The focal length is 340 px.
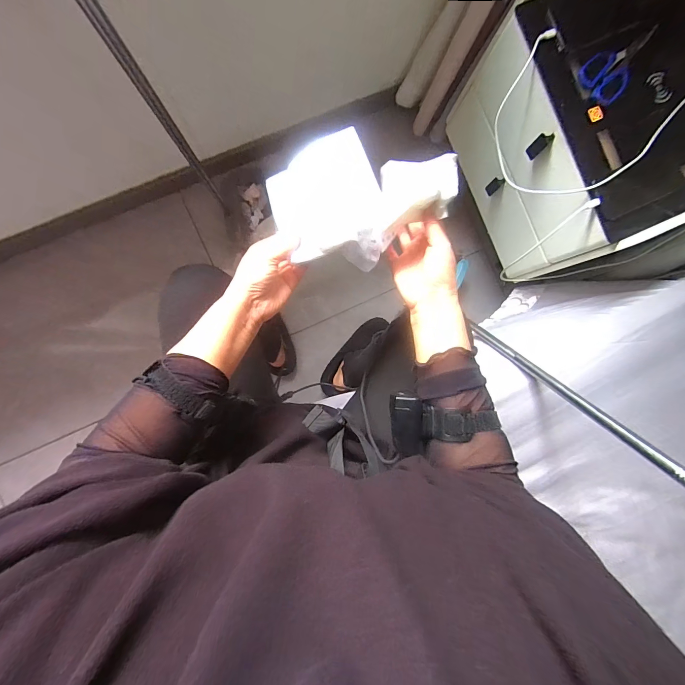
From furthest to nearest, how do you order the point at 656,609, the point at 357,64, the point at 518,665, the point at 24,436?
the point at 24,436 → the point at 357,64 → the point at 656,609 → the point at 518,665

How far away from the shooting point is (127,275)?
1.029m

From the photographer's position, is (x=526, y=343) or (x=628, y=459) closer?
(x=628, y=459)

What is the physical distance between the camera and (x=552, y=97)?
1.810 feet

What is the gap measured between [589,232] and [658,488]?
47.8 centimetres

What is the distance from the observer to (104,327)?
41.22 inches

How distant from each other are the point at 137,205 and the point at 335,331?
63.6 cm

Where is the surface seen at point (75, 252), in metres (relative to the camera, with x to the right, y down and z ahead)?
(-0.733, -0.246, 0.922)

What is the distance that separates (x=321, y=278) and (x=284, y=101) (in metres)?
0.451

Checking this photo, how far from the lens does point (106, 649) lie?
14.9 cm

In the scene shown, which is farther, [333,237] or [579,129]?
[579,129]

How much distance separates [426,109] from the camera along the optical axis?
2.760 ft

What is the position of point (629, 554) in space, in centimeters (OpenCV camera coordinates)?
(53.6, 39.5, 62.7)

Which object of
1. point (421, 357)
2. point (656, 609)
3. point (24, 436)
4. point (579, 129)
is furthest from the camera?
point (24, 436)

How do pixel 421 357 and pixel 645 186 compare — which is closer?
pixel 421 357

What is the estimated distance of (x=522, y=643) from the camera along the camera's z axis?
174 millimetres

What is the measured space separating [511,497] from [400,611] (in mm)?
165

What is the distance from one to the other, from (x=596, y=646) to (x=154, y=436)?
0.360 metres

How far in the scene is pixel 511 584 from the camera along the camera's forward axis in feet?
0.669

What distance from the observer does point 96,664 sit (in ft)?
0.469

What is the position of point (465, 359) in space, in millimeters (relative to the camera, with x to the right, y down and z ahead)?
(137, 19, 373)

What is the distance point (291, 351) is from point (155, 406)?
1.868 ft

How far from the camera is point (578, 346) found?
25.72 inches
